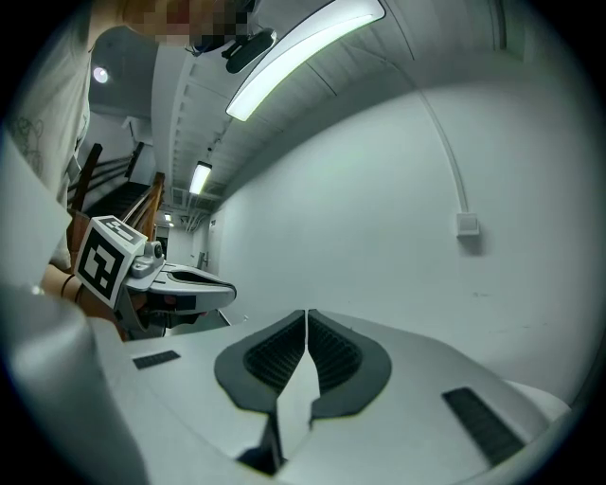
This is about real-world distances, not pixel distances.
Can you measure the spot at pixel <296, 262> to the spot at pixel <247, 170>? Somewhere around 6.0 feet.
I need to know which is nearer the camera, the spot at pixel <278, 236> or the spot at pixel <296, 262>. I'd say the spot at pixel <296, 262>.
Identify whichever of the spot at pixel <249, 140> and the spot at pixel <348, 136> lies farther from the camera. The spot at pixel <249, 140>, by depth.
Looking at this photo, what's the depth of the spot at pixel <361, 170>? 2.5 feet, roughly.
